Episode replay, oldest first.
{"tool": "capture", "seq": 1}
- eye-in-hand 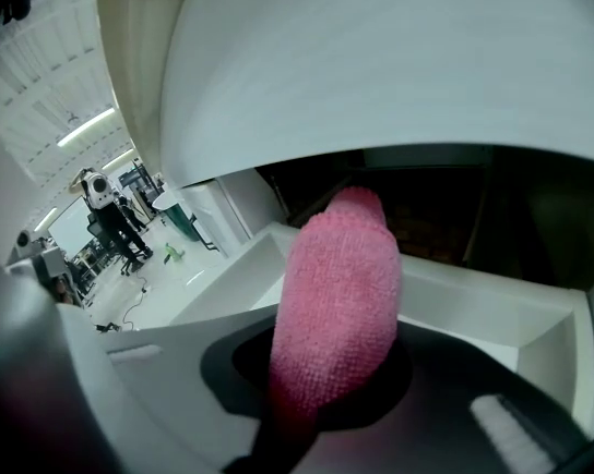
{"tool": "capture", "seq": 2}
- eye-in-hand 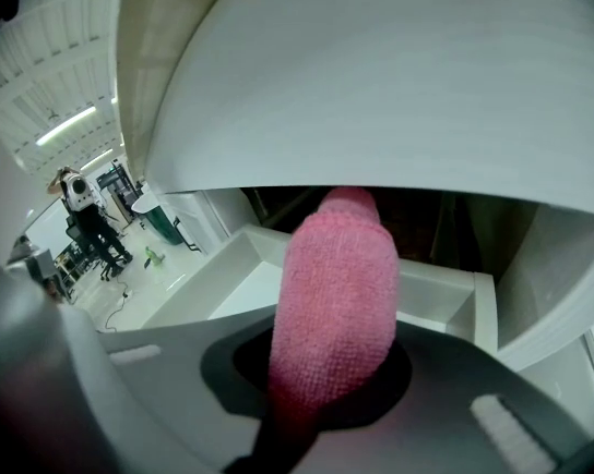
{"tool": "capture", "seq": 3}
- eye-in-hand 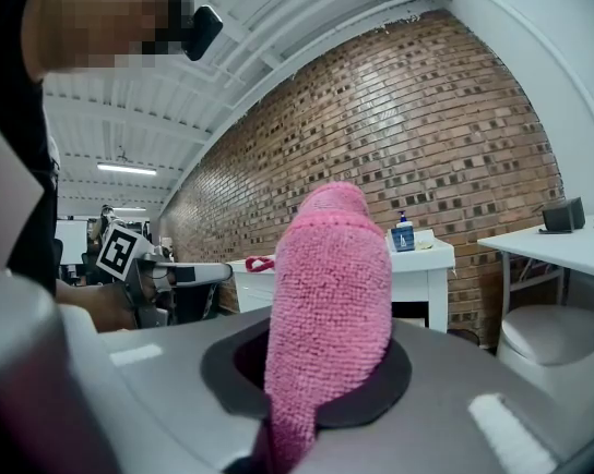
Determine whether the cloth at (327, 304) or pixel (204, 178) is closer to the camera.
cloth at (327, 304)
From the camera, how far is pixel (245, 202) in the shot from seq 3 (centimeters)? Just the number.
167.2
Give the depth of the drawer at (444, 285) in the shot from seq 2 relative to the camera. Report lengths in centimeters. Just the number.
8.1
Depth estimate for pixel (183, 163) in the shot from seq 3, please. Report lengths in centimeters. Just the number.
344.5
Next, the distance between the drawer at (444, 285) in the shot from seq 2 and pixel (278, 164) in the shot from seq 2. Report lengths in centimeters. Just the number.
12.1
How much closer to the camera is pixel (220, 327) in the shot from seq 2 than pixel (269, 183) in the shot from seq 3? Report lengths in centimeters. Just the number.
135.0
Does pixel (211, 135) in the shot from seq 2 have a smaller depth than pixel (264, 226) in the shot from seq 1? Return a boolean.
True
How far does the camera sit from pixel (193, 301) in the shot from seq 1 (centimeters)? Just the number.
13.0
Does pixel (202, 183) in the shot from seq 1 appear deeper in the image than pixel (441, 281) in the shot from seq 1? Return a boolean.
True
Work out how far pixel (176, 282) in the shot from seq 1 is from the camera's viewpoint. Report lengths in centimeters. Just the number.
135.8
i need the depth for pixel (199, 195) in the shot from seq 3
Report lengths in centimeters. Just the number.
257.1
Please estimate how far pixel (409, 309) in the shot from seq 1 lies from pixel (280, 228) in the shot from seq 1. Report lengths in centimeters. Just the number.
13.4
